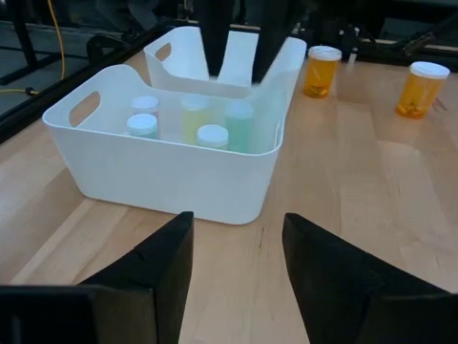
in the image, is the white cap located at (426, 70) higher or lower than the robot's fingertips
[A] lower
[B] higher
B

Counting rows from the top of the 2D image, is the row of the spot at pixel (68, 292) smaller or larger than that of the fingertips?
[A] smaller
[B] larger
B

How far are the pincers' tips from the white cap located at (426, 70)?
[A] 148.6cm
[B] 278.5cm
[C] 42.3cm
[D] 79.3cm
C

